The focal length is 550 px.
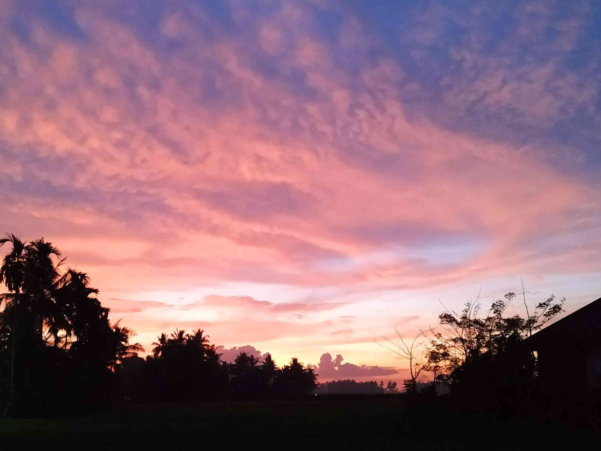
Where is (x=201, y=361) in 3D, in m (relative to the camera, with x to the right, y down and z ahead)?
(-11.20, 15.45, 62.21)

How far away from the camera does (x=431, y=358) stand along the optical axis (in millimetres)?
23952

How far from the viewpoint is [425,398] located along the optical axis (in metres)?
23.5

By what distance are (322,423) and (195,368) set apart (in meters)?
41.8

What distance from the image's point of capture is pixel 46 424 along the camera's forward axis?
83.9 ft

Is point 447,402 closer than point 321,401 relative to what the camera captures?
Yes

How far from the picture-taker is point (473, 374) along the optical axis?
2113 centimetres

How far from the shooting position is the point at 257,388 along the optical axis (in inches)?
2673

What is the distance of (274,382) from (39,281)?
4348 cm

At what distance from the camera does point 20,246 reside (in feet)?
106

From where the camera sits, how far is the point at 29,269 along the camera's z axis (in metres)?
32.3

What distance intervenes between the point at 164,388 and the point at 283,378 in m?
17.1

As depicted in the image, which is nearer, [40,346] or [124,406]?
[40,346]

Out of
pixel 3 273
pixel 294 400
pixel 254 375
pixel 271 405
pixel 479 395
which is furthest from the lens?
pixel 254 375

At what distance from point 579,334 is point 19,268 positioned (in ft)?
95.6

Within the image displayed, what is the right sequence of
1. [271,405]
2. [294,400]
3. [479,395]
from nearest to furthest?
1. [479,395]
2. [271,405]
3. [294,400]

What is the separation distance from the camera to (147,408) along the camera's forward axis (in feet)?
136

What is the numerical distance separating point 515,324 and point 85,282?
28802mm

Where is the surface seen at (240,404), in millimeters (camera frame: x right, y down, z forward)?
(-4918, 14606, 44785)

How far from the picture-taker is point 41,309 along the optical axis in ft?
110

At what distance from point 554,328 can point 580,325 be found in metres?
1.77

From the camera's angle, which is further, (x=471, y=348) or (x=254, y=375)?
(x=254, y=375)

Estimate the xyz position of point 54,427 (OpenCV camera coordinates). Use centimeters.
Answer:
(-1041, 853, 2327)
